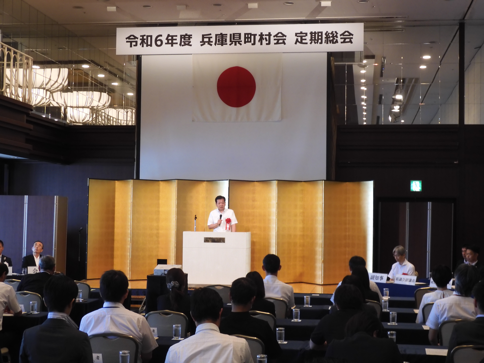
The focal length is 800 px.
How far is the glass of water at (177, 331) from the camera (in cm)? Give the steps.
Endpoints: (177, 324), (177, 339)
Real span ≈ 12.6 cm
Span in pixels = 339 - 324 = 15 px
Distance = focal length × real span / span in pixels = 800 × 12.6 / 15 = 672.0 cm
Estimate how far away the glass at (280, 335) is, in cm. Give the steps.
Endpoints: (280, 327), (280, 343)
Real span ≈ 13.3 cm
Span in pixels = 343 - 327 = 16 px
Distance = focal length × real span / span in pixels = 800 × 13.3 / 16 = 665.0 cm
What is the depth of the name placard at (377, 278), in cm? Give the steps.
Endpoints: (369, 276), (387, 278)
Real span ≈ 29.8 cm
Span in pixels = √((387 - 369)² + (278 - 276)²) = 18 px
Distance = focal length × real span / span in pixels = 800 × 29.8 / 18 = 1324.4 cm
